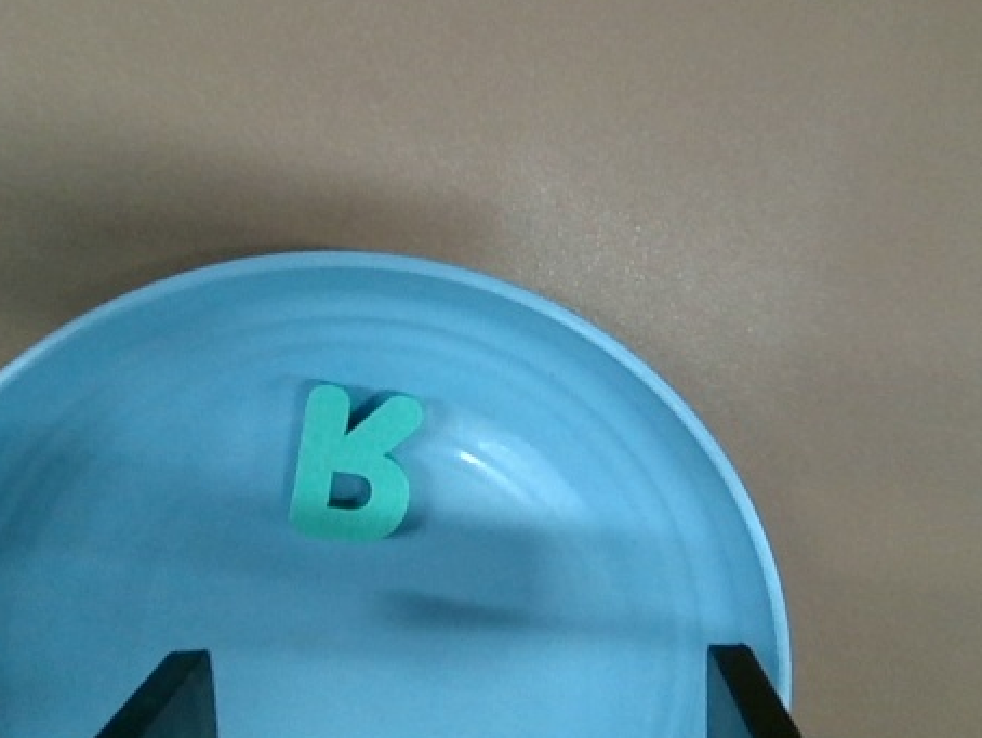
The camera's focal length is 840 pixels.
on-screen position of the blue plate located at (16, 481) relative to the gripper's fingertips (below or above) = above
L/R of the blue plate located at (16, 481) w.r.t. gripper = left
